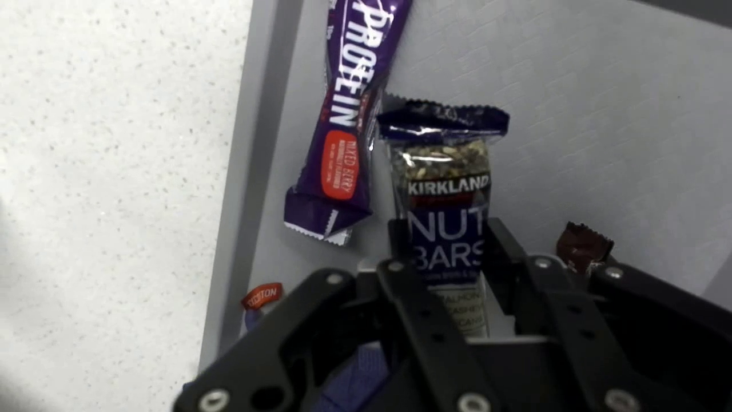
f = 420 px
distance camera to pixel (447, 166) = 14.3cm
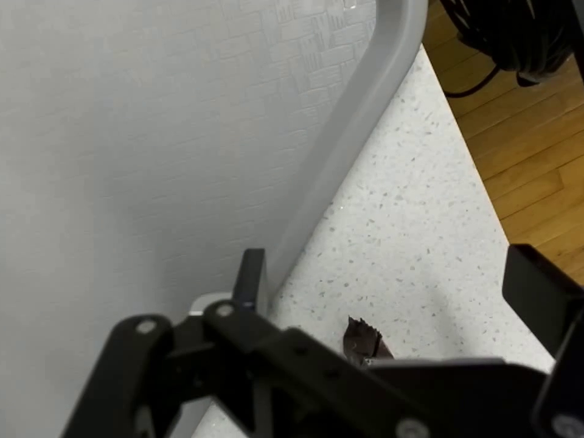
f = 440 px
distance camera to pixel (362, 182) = 24.0cm
